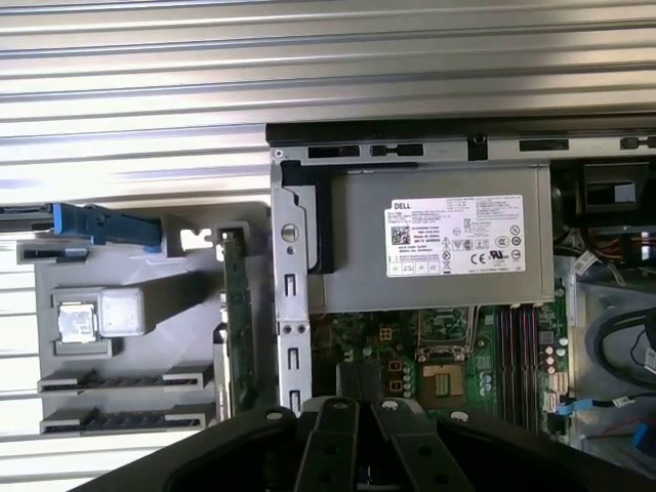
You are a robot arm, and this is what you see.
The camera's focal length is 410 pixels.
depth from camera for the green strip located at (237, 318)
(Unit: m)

The green strip located at (237, 318) lies at roughly 0.315 meters from the camera.

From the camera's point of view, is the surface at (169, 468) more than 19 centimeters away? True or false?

false

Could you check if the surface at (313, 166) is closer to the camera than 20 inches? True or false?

true

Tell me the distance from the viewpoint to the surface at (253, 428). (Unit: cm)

The distance between the lens and the surface at (253, 428) is 10.0 centimeters.

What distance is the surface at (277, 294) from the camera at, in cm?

The surface at (277, 294) has a depth from the camera of 20.8 centimeters.

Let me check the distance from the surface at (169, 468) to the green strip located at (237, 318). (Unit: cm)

The distance from the surface at (169, 468) to the green strip located at (237, 318) is 23.6 centimeters.

